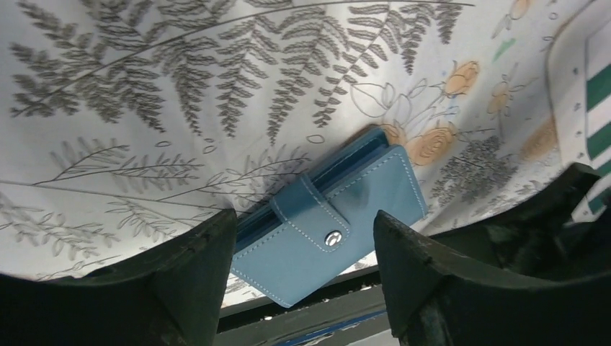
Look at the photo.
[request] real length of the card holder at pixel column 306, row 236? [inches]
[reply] 4.0 inches
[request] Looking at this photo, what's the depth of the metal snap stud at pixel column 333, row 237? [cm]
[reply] 16.1 centimeters
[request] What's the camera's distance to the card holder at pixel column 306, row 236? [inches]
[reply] 6.1 inches
